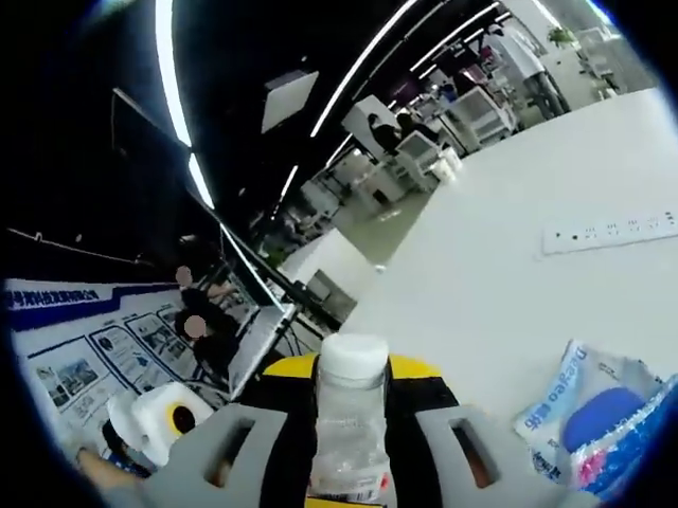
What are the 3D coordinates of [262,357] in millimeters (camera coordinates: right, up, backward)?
(-188, -213, -420)

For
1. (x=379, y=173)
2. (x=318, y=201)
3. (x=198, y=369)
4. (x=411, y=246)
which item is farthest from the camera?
(x=318, y=201)

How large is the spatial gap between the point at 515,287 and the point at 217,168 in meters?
3.992

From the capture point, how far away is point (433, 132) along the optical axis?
236.6 centimetres

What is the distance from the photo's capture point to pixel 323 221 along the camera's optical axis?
16.823ft

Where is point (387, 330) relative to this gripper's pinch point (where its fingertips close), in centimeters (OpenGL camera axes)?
(6.3, -9.0, -29.9)

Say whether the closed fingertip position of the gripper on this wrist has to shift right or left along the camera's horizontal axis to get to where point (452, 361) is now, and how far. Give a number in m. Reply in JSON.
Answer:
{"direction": "right", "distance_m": 0.130}

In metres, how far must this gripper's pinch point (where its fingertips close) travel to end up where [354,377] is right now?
0.037

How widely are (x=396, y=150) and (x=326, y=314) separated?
2665 millimetres

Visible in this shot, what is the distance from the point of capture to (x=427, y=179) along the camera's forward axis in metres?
2.917

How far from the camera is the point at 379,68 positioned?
3811 mm

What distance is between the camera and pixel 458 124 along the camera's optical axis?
270.1 centimetres

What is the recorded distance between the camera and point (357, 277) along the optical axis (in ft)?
6.855

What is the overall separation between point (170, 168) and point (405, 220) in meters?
3.167

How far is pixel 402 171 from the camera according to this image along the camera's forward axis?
3774 mm

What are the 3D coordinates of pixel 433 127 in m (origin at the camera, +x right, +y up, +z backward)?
(1.251, 1.946, -2.755)

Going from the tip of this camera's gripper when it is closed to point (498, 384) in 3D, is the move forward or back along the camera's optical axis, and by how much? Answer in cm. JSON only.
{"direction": "forward", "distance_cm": 5.4}

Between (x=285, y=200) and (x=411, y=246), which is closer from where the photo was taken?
(x=411, y=246)

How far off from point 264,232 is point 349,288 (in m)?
3.342

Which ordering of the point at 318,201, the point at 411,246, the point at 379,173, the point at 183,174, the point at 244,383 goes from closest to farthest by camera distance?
the point at 183,174 → the point at 244,383 → the point at 411,246 → the point at 379,173 → the point at 318,201

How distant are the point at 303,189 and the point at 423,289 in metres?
4.987

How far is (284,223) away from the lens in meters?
4.841

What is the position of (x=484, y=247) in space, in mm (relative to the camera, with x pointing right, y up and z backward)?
(258, 21, -373)

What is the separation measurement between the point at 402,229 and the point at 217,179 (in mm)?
3231

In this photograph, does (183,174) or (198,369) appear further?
(198,369)

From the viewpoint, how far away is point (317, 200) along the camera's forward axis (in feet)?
16.686
